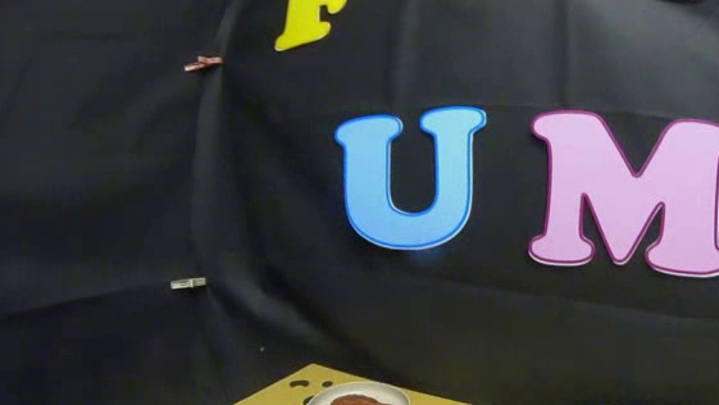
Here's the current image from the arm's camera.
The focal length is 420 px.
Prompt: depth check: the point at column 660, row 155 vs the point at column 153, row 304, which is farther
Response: The point at column 153, row 304, by depth.

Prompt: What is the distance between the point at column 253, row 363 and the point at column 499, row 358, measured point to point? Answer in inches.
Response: I'd say 28.3 inches.

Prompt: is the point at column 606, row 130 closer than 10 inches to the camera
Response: no

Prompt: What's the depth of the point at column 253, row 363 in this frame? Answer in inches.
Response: It's about 43.1 inches away.

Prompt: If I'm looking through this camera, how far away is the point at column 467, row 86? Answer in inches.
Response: About 29.5 inches from the camera.

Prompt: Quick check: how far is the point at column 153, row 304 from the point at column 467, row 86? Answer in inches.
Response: approx 36.2 inches

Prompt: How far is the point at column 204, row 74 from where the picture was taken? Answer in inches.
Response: About 46.2 inches from the camera.

